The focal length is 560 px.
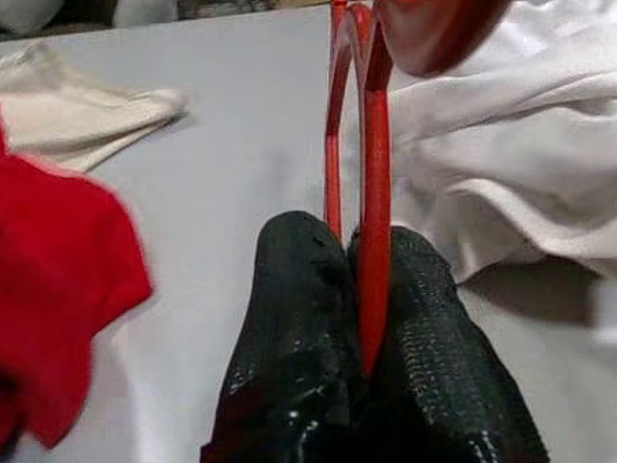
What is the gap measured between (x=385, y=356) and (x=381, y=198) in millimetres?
20

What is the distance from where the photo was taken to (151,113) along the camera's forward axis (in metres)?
0.416

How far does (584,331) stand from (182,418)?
16.3 centimetres

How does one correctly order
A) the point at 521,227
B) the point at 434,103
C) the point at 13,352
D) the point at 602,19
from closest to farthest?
the point at 13,352 < the point at 521,227 < the point at 434,103 < the point at 602,19

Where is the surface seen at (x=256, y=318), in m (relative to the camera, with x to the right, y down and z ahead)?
(-0.006, 0.010, 0.068)

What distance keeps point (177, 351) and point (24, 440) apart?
6.3 centimetres

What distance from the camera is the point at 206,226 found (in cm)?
31.3

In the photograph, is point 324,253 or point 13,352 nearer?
point 324,253

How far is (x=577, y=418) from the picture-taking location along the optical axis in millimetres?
201

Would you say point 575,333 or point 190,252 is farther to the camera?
point 190,252

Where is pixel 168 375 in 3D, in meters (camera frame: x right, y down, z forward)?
(-0.057, 0.058, 0.228)

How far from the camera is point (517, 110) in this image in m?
0.216

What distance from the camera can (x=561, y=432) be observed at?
0.197 meters

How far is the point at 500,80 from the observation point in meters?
0.223

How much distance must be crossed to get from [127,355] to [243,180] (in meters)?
0.146

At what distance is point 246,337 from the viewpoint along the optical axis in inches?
2.62

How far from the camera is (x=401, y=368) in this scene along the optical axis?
0.063 m

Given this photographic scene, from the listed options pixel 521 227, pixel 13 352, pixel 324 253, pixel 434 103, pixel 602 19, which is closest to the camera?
pixel 324 253

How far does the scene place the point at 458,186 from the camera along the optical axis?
0.222 metres

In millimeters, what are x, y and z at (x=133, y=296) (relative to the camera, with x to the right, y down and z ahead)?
(-80, 30, 258)

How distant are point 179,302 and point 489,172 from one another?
0.150 meters

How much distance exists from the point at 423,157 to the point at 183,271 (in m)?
0.131

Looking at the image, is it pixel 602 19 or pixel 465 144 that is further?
pixel 602 19
